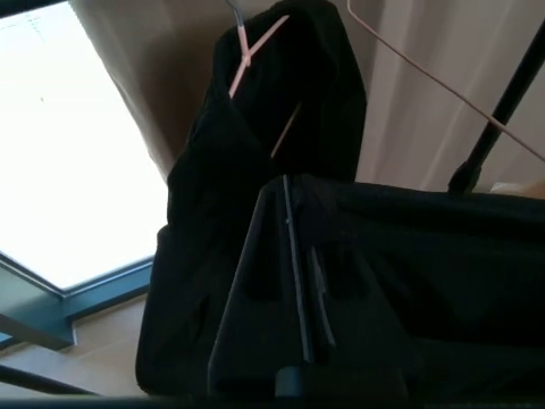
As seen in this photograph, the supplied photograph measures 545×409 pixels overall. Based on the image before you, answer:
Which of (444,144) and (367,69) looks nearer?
(367,69)

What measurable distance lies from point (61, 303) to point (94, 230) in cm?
38.0

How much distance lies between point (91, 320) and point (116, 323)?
0.10 m

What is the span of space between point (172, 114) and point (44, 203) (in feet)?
1.96

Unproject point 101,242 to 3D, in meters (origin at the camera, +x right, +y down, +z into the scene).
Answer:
(-0.535, 0.117, 1.137)

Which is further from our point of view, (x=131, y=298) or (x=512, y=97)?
(x=131, y=298)

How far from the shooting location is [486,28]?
0.63 meters

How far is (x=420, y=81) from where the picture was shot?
2.244ft

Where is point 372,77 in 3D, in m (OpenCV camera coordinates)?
(0.167, -0.212, 0.619)

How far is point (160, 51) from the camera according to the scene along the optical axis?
1.460 ft

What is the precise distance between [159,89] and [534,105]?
900 mm

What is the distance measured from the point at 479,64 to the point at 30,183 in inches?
38.83

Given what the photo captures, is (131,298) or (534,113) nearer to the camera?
(534,113)

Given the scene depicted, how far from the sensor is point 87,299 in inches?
50.54

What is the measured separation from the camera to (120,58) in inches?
16.47

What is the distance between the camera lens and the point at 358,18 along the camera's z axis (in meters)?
0.51

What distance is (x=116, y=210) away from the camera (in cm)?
103.2

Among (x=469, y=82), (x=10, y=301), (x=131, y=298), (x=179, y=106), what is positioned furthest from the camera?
(x=131, y=298)

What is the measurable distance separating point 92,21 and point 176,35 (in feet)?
0.33

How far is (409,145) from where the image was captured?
850 mm

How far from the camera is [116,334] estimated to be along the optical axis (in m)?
1.25

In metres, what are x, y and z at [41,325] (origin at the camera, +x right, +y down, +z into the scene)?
(-0.706, 0.369, 1.102)

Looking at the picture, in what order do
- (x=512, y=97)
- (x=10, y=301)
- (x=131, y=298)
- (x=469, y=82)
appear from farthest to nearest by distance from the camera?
1. (x=131, y=298)
2. (x=10, y=301)
3. (x=469, y=82)
4. (x=512, y=97)
